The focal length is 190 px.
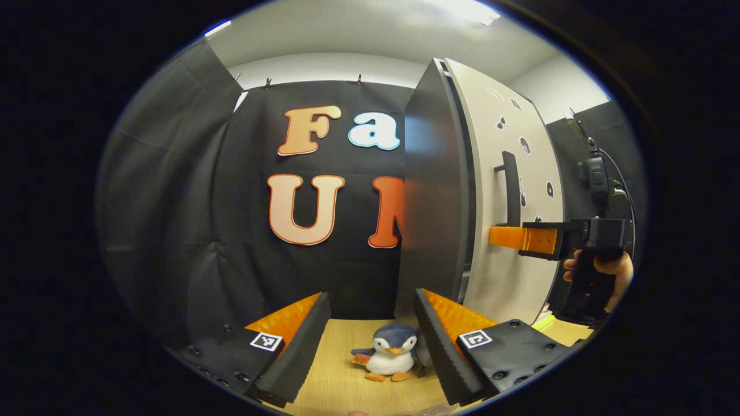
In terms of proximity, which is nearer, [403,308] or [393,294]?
[403,308]

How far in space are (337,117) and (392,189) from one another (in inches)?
18.40

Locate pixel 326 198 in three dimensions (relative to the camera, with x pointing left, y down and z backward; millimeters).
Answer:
(160, -54, -702)

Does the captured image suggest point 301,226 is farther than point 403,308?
Yes

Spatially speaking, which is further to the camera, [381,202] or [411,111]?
[381,202]

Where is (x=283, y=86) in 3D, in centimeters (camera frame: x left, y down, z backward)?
(46.9, -78.5, -72.2)

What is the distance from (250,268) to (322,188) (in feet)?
1.715

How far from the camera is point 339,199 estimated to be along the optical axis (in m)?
0.706

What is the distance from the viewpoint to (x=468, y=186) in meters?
0.265

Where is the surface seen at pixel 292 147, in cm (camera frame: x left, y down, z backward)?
(32.8, -31.3, -71.0)

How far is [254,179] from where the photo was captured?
26.98 inches

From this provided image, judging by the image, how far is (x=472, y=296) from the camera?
0.220m

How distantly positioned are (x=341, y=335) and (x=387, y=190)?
2.143 ft

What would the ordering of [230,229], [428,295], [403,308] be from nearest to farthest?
1. [428,295]
2. [403,308]
3. [230,229]

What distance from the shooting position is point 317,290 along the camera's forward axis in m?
0.669

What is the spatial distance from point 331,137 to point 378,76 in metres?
0.572

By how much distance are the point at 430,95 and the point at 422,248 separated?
1.448ft

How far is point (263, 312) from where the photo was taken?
2.169ft

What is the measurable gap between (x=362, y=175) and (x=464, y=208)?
20.22 inches

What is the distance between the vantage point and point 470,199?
0.261 meters

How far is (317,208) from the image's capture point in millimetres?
701

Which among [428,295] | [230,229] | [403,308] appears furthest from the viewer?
[230,229]

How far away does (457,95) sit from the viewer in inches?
10.68
